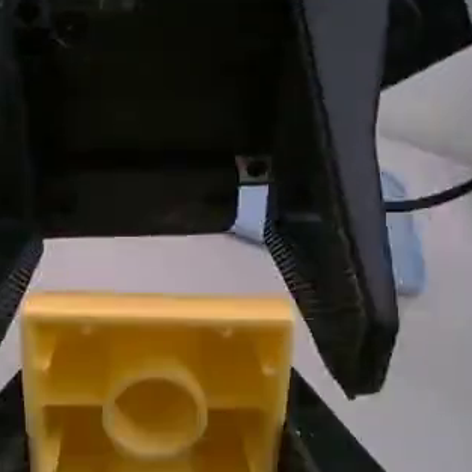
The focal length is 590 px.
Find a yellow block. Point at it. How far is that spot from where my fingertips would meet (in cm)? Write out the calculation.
Where the fingertips would meet: at (154, 391), depth ≈ 9.5 cm
Yellow block: at (157, 376), depth ≈ 6.8 cm
Forward = object depth - fingertip depth = 6.8 - 9.5 = -2.7 cm
Right of the fingertips ≈ 0.0 cm
Down from the fingertips ≈ -1.2 cm
Distance = sqrt(forward^2 + right^2 + down^2) = sqrt((-2.7)^2 + 0.0^2 + (-1.2)^2) = 3.0 cm
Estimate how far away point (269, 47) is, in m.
0.135
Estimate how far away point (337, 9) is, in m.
0.113
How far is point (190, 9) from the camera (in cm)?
12.9
